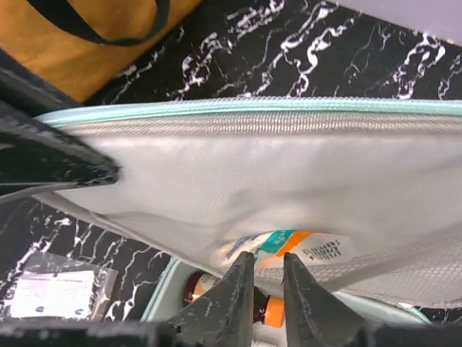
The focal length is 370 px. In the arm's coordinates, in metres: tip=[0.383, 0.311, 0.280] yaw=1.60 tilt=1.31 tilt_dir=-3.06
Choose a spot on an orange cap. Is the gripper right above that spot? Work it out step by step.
Orange cap: at (275, 306)
Where the gripper would land: (315, 340)
Gap right in the picture ~ -0.034 m
Gap up in the picture ~ 0.028 m
Picture right, in the arm's axes = (cos(yaw), sin(yaw)) = (cos(1.60), sin(1.60)) = (-0.029, 1.000)
Picture up, in the arm's axes = (-sin(yaw), cos(yaw)) = (-1.000, -0.029)
Move = gap right * picture right + gap up * picture up = -0.034 * (-0.029, 1.000) + 0.028 * (-1.000, -0.029) = (-0.027, -0.035) m
Target = tip + move = (0.383, 0.311) + (-0.027, -0.035) = (0.356, 0.276) m
Distance to move = sqrt((-0.027)**2 + (-0.035)**2) = 0.044 m
Lined up (within 0.02 m)? 0.044 >= 0.02, so no
